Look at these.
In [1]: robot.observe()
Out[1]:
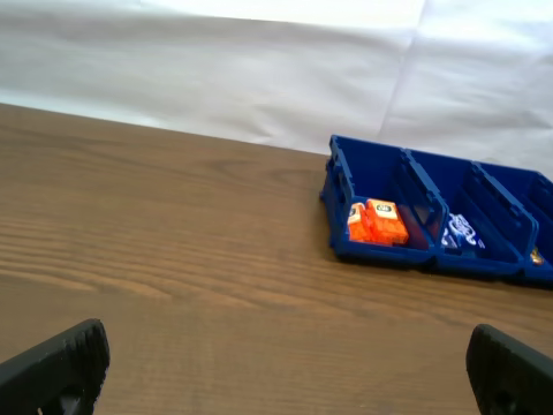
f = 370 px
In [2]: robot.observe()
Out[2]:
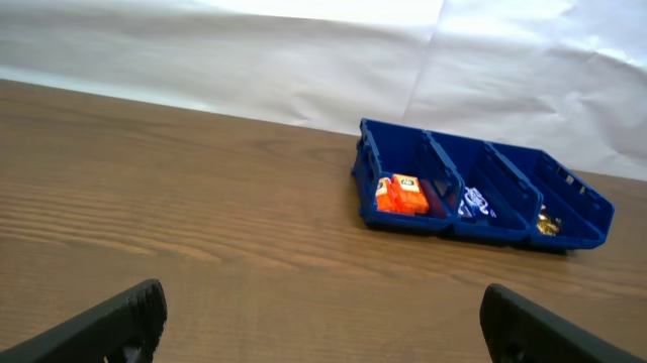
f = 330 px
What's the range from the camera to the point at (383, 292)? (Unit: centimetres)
32.1
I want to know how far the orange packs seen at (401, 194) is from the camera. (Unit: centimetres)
40.3
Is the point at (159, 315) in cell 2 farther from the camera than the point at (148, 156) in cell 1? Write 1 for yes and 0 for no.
0
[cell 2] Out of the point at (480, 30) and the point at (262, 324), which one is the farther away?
point at (480, 30)
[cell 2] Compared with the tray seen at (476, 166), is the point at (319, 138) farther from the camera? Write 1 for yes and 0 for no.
1
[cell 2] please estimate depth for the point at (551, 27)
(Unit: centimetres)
51.6
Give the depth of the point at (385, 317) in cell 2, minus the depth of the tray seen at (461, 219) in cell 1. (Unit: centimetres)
-15.0
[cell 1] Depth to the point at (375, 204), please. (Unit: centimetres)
41.9
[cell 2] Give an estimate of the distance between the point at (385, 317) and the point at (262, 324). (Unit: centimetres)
11.1
